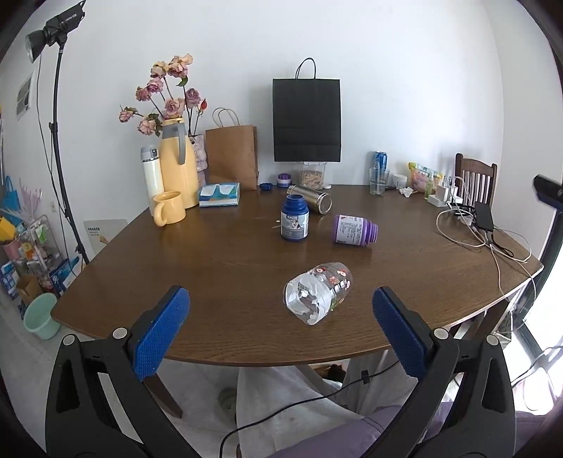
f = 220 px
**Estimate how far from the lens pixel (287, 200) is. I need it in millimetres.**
478 millimetres

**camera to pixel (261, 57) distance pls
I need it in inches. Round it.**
28 inches

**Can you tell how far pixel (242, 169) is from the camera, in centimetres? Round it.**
84 centimetres

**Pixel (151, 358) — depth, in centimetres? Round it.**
6 centimetres

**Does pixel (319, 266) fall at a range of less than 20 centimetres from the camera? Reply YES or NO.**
NO

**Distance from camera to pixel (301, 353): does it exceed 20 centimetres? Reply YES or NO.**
YES

